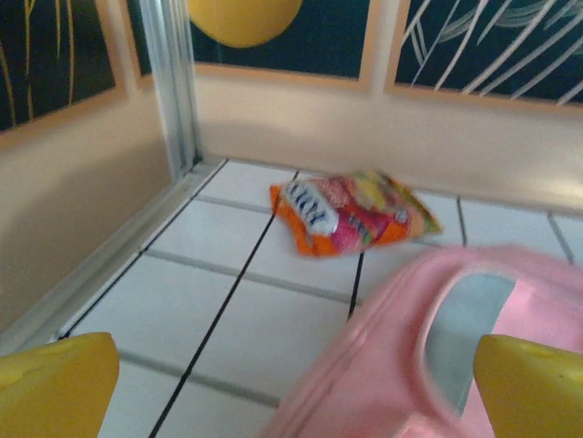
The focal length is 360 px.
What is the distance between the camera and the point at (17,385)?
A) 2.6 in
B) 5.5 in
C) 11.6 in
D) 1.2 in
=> A) 2.6 in
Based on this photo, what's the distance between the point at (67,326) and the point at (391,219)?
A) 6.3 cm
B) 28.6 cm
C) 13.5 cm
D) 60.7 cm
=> B) 28.6 cm
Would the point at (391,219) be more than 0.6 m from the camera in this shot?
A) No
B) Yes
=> A) No
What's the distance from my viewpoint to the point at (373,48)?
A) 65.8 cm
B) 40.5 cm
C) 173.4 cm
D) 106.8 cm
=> B) 40.5 cm
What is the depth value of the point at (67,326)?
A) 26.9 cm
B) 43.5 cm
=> A) 26.9 cm
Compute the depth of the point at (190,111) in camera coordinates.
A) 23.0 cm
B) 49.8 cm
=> B) 49.8 cm
